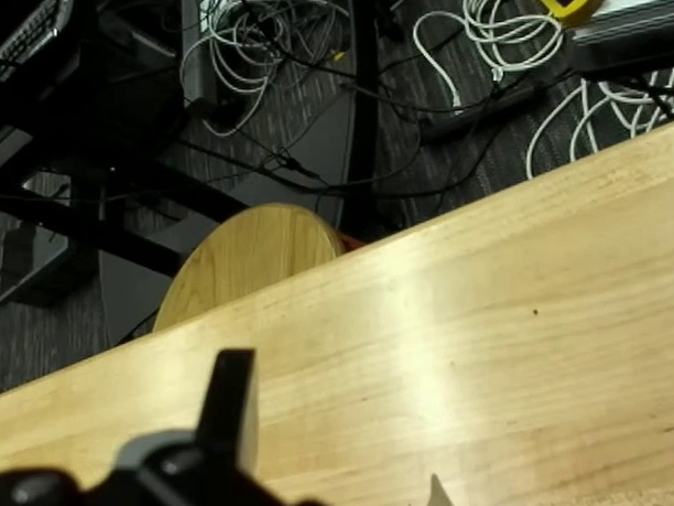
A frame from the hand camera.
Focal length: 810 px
Depth ordering question: pixel (422, 407) in front of pixel (566, 451) relative to the camera? (Y/N) N
What's the distance to pixel (18, 464) from the camera position? About 0.526 m
what is distance of pixel (556, 390) to the camera About 0.292 m
In terms of distance from the camera, does pixel (104, 422) exceed pixel (138, 287)? (Y/N) N
What distance is there between pixel (138, 287) and pixel (104, 422)? About 1.432 m
Check whether the distance from the camera to pixel (41, 459) is below 0.2 m. (Y/N) N
Can you estimate how far pixel (566, 451) is from pixel (422, 407)? About 0.067 m
